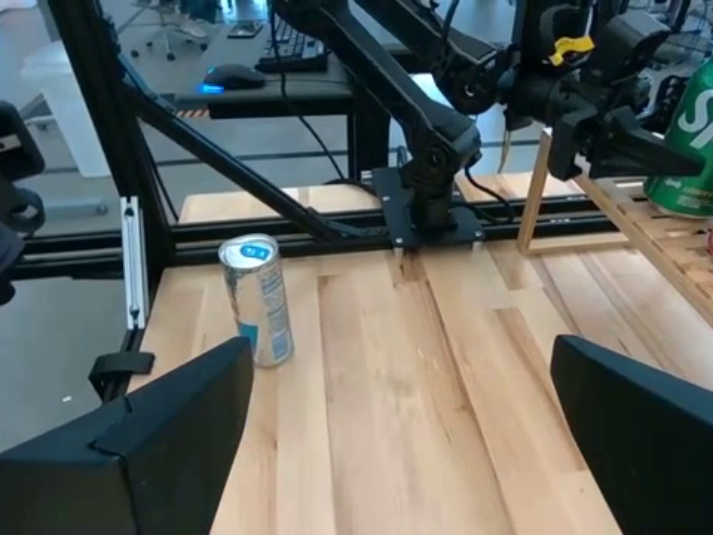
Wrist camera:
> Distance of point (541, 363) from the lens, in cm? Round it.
roughly 49 cm
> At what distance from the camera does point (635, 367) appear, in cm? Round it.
roughly 9 cm
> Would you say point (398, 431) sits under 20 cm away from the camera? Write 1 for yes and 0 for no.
0
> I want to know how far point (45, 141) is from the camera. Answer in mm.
roughly 2783 mm
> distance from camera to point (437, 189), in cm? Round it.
roughly 61 cm
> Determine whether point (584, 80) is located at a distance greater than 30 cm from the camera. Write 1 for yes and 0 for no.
1
